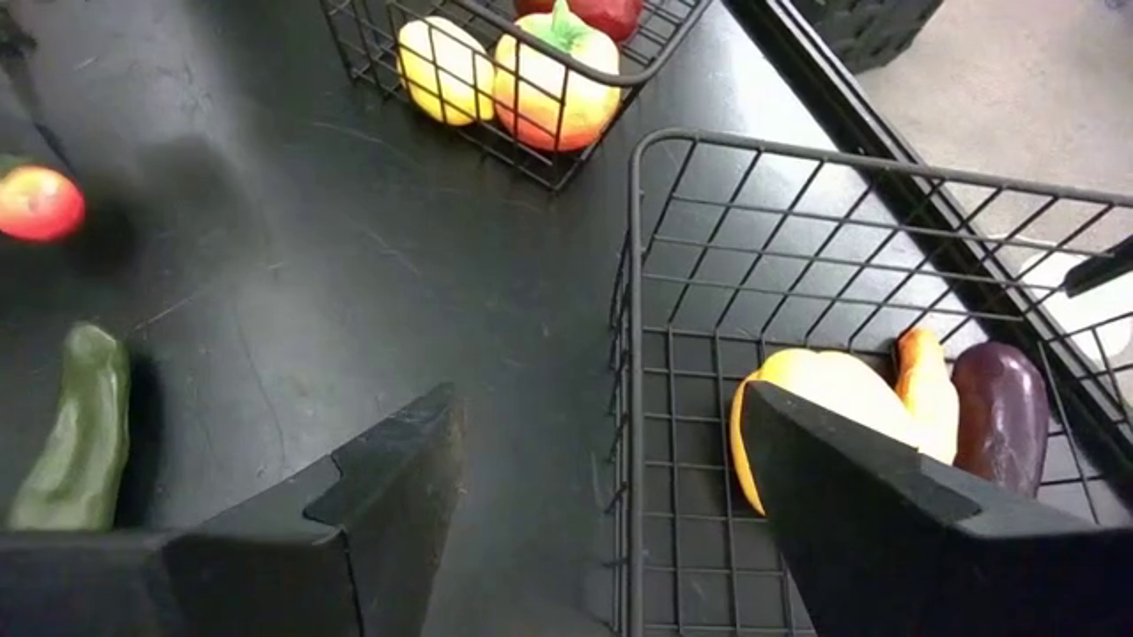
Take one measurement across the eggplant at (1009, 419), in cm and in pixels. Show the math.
Actual size ≈ 4.3 cm
Edges: (960, 419), (1048, 419)
Size in pixels = 1048 - 960 = 88 px
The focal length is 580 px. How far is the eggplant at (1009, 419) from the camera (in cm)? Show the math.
Distance = focal length · actual size / size in pixels = 580 · 4.3 / 88 = 28.3 cm
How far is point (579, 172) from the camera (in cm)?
37.4
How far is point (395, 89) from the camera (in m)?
0.38
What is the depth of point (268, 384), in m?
0.29
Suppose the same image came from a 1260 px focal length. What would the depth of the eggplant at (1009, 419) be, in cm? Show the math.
Distance = focal length · actual size / size in pixels = 1260 · 4.3 / 88 = 61.6 cm
